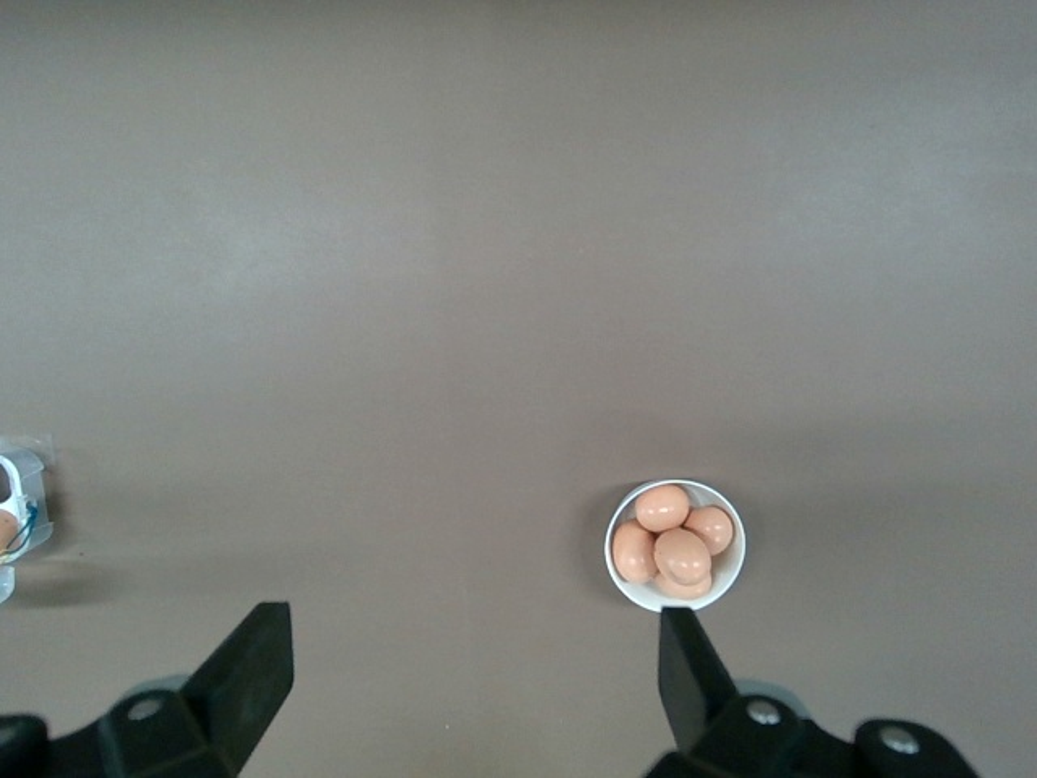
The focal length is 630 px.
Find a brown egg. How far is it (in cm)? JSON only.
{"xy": [632, 542], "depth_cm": 53.1}
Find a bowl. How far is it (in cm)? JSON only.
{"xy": [729, 563], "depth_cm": 53.3}
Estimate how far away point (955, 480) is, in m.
0.557
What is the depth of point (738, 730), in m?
0.100
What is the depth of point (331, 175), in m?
0.538
